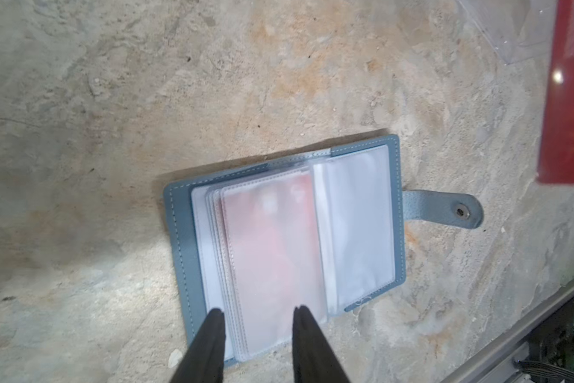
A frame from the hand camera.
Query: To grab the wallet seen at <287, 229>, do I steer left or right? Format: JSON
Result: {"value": "right"}
